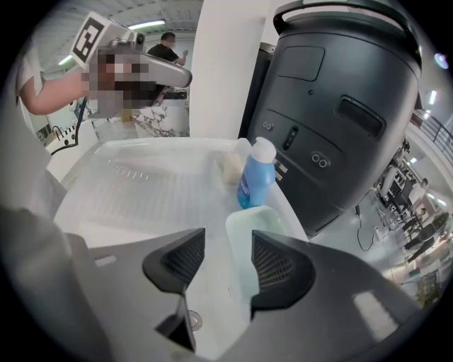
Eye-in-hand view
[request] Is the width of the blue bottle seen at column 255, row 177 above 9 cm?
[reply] no
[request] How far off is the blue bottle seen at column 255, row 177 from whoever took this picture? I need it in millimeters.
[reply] approx. 131 mm
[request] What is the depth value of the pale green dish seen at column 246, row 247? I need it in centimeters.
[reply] approx. 13.8 cm
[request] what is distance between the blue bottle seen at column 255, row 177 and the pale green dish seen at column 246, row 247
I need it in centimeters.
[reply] approx. 10.3 cm
